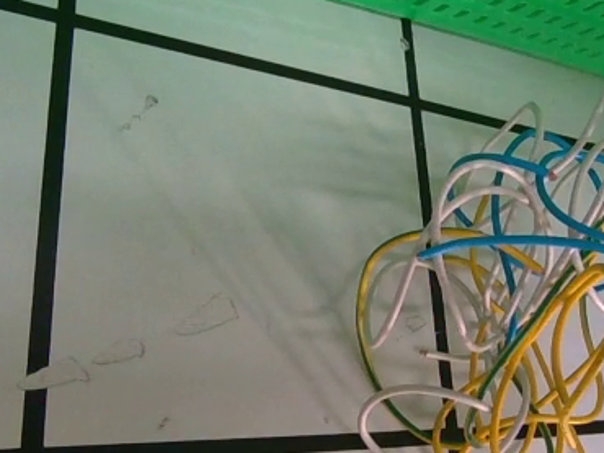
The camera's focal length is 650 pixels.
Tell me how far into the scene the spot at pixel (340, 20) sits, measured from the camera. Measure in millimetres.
199
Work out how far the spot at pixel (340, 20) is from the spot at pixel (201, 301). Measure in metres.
0.099
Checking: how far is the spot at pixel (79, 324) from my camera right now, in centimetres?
13.7
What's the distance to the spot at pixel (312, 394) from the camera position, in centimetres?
15.3
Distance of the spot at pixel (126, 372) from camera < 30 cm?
yes
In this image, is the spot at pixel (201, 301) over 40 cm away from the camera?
no
